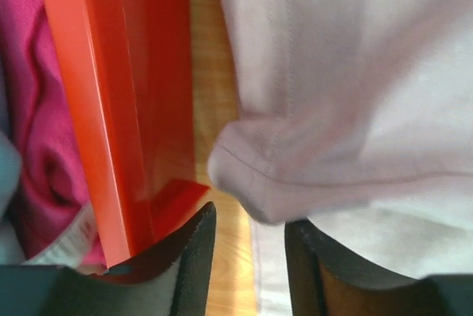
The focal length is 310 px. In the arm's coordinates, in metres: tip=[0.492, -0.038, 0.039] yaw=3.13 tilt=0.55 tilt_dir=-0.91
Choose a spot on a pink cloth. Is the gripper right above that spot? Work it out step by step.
Pink cloth: pixel (52, 192)
Where the gripper would land: (262, 194)
Gap right in the picture ≈ -0.044 m
Gap up in the picture ≈ 0.032 m
Picture right, in the arm's axes = (cos(yaw), sin(yaw)) = (cos(3.13), sin(3.13)) = (-1.000, 0.012)
Picture up, in the arm's axes = (-sin(yaw), cos(yaw)) = (-0.012, -1.000)
Move = gap right × picture right + gap up × picture up = -0.044 × (-1.000, 0.012) + 0.032 × (-0.012, -1.000) = (0.044, -0.033) m
Target = tip + move = (0.492, -0.038) + (0.044, -0.033) = (0.536, -0.071) m
Distance to move = √(0.044² + (-0.033)²) = 0.055 m
Lined up (within 0.02 m)? 0.055 ≥ 0.02, so no
